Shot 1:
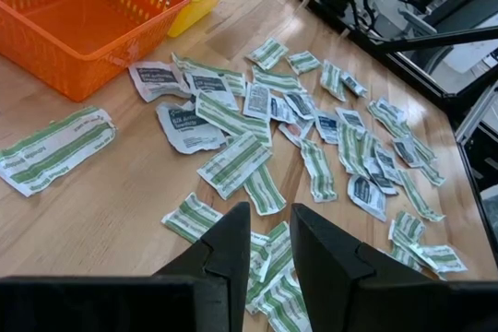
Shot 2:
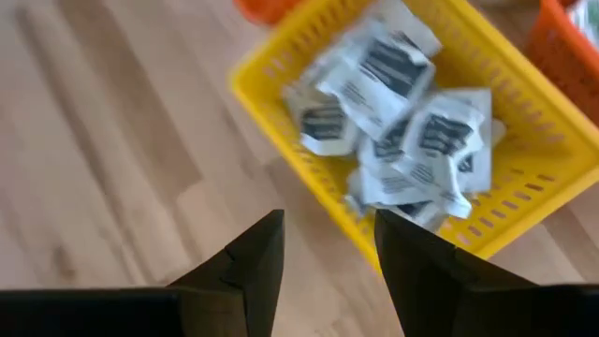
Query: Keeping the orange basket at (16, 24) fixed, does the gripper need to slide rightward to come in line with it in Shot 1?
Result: no
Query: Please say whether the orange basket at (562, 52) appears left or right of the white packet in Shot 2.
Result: right
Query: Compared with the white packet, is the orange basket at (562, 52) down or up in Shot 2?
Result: up
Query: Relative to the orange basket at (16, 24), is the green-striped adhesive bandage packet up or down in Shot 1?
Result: down
